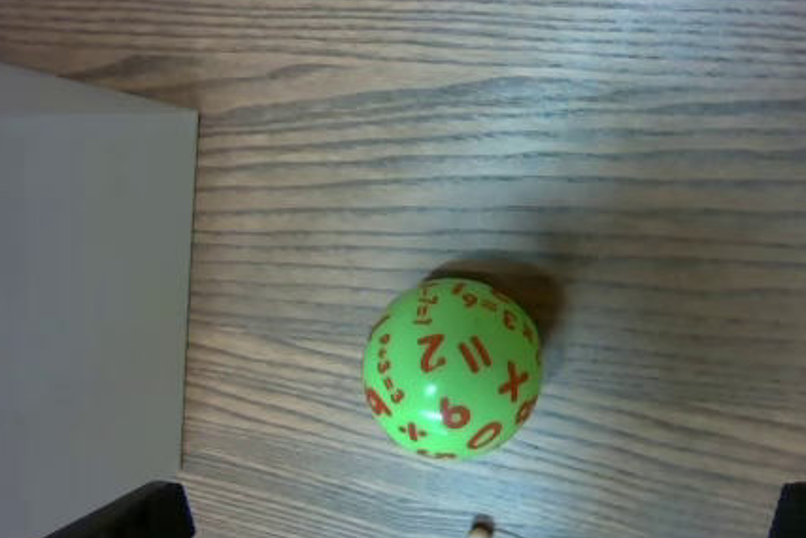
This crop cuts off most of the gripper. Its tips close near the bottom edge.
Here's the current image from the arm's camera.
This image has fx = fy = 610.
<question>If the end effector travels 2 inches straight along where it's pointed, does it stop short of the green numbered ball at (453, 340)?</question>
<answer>Yes.</answer>
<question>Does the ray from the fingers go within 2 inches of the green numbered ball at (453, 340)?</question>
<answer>Yes.</answer>
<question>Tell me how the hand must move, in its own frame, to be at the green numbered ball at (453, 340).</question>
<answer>Left: 0.3 inches, down: 1.0 inches and forward: 4.0 inches.</answer>
